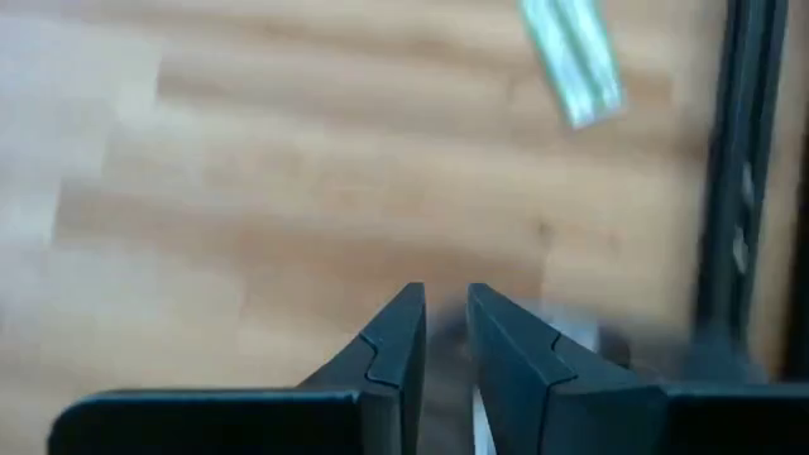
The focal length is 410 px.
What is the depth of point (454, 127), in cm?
24.8
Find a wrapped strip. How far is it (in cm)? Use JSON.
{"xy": [571, 57], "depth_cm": 25.0}
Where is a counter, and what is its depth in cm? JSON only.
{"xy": [253, 190], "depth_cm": 24.2}
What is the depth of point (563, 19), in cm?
25.1
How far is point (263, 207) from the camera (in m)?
0.242
